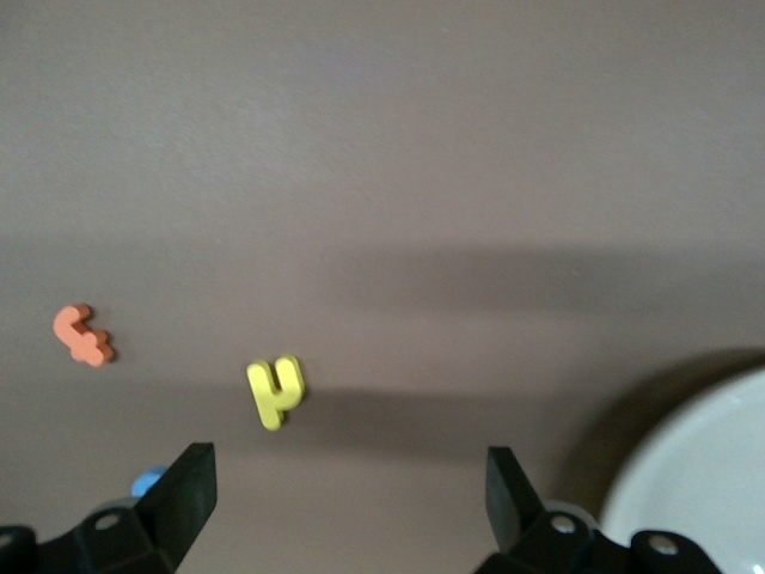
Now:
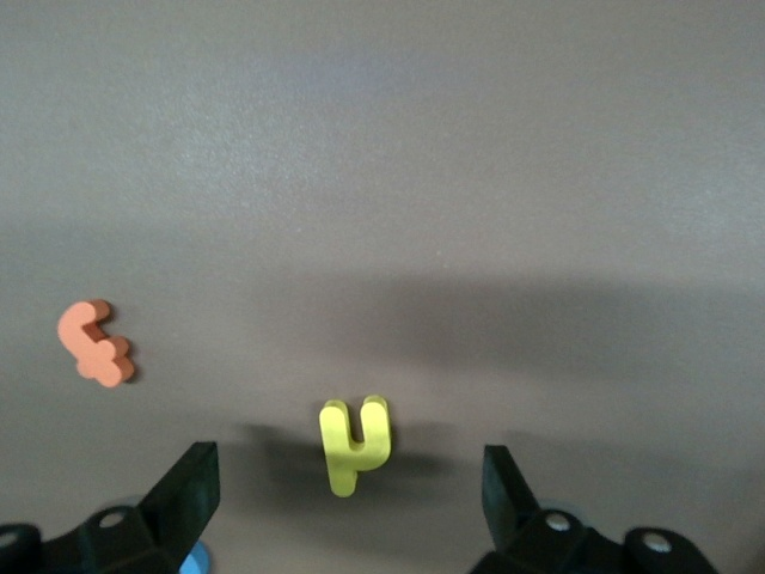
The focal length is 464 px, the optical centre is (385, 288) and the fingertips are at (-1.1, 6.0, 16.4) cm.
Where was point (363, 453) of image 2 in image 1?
[282, 397]
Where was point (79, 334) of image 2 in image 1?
[69, 329]
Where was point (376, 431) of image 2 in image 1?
[289, 381]
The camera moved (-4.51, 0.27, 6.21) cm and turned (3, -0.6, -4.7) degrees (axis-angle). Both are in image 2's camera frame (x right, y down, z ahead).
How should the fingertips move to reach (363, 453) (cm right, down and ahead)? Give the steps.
Match in image 1: (282, 397)
Lens distortion: small
Without the rotation = (282, 397) rotated by (-3, 0.6, 4.7) degrees = (276, 414)
Disparity in x = 276 − 363 = -87 px
Pixels from centre = 276 − 385 = -109 px
Depth = (focal length × move right − pixels from centre × move ahead) ÷ disparity = (464 × (-4.51) − (-109) × 6.21) ÷ (-87) = (-2092.64 − (-676.89)) ÷ (-87) = -1415.75 ÷ (-87) = 16.3 cm
Right of the camera = (x − centre x) × depth ÷ focal length = (363 − 385) × 16.3 ÷ 464 = -0.8 cm
Down from the camera = (y − centre y) × depth ÷ focal length = (453 − 288) × 16.3 ÷ 464 = 5.8 cm
Offset = (right, down, depth) − fingertips = (-0.8, 5.8, 16.3) − (-1.1, 6.0, 16.4) = (0.3, -0.2, -0.1) cm
Would the fingertips close on that exact spot? yes
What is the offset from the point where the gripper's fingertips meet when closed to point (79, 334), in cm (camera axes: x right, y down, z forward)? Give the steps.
Match in image 1: (69, 329)
Lens distortion: small
Without the rotation = (69, 329) rotated by (-3, 0.6, 4.7) degrees = (71, 327)
Disparity in x = 71 − 79 = -8 px, too small to triangulate
Depth ≈ 15.9 cm
Right of the camera = (x − centre x) × depth ÷ focal length = (79 − 385) × 15.9 ÷ 464 = -10.5 cm
Down from the camera = (y − centre y) × depth ÷ focal length = (334 − 288) × 15.9 ÷ 464 = 1.6 cm
Offset = (right, down, depth) − fingertips = (-10.5, 1.6, 15.9) − (-1.1, 6.0, 16.4) = (-9.4, -4.4, -0.5) cm
Would the fingertips close on that exact spot? no
